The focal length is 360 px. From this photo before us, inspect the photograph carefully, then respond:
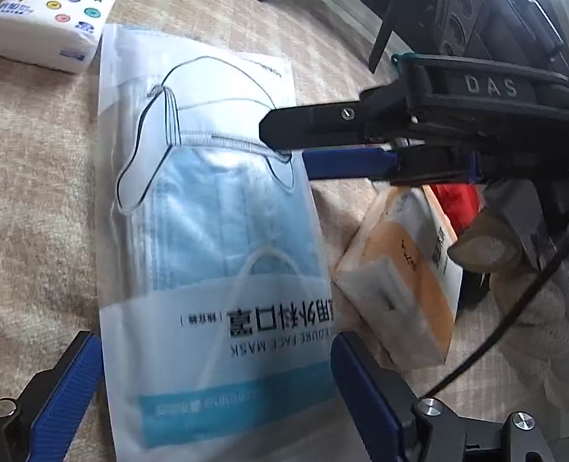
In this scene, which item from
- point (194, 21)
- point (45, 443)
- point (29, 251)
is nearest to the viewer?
point (45, 443)

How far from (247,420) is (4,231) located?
0.121 meters

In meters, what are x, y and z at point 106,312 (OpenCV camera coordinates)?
(-0.064, 0.030, 0.115)

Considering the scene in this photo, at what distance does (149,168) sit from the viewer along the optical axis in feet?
0.452

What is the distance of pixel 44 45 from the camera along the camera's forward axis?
0.370 feet

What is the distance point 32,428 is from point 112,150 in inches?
4.52

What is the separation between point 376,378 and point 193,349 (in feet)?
0.230

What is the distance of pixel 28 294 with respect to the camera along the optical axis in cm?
9.8

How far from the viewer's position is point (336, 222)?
229 millimetres

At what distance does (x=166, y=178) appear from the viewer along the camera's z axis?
0.140 metres

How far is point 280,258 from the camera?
160 mm

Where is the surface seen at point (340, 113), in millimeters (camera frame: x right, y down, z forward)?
(22, -44, 130)

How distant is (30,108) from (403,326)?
221mm

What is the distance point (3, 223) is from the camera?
9.8cm

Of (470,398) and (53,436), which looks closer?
(53,436)

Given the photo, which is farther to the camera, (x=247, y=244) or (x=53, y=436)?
(x=247, y=244)

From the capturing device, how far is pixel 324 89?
289 millimetres

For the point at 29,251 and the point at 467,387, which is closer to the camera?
the point at 29,251

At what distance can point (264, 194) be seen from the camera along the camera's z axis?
0.540 ft

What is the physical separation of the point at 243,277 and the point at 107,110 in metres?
0.098

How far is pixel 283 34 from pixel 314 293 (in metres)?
0.237

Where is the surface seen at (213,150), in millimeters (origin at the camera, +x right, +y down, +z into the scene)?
(-32, -37, 157)

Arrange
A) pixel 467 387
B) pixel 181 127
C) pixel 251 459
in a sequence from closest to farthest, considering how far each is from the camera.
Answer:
pixel 251 459, pixel 181 127, pixel 467 387
